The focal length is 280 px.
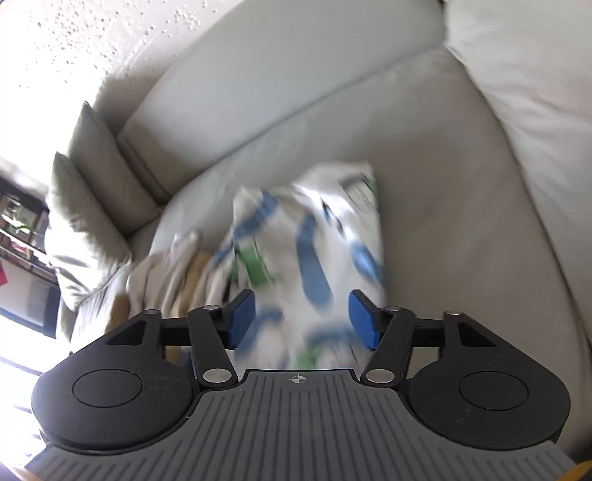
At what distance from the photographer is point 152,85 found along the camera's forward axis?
0.611m

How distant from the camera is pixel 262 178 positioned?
45.4 centimetres

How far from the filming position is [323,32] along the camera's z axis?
1.269 ft

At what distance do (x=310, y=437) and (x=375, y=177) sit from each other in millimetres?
304

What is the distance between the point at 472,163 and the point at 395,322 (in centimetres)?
24.1

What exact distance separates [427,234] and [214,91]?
519 millimetres

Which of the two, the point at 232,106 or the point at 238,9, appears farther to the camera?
the point at 232,106

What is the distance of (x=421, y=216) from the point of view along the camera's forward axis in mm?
255

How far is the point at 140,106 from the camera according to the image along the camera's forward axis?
1.963 ft

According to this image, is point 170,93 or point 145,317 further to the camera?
point 170,93

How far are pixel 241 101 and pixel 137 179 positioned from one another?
1.474ft

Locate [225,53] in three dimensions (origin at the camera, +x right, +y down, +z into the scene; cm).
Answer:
(-15.6, -37.0, 45.7)

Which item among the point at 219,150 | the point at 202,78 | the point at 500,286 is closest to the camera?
the point at 500,286

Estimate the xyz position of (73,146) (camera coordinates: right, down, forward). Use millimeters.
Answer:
(-724, -283, 613)

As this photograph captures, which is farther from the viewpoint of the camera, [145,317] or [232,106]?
[232,106]

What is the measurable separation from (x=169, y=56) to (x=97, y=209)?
49.1 centimetres

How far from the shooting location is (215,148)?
0.619 metres

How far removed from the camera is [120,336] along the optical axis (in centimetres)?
6.6

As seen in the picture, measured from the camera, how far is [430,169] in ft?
0.887

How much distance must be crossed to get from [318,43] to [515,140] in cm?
36.4

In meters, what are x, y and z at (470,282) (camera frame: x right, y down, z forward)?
(0.142, 0.039, 0.201)

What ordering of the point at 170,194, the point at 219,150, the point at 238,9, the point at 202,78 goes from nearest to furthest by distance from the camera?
the point at 238,9 → the point at 202,78 → the point at 219,150 → the point at 170,194

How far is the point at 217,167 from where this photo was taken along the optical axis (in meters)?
0.590
